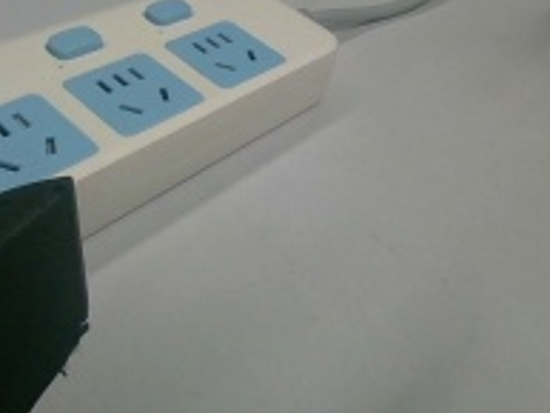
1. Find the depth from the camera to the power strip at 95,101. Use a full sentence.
The range from the camera to the power strip at 95,101 is 20.4 centimetres.
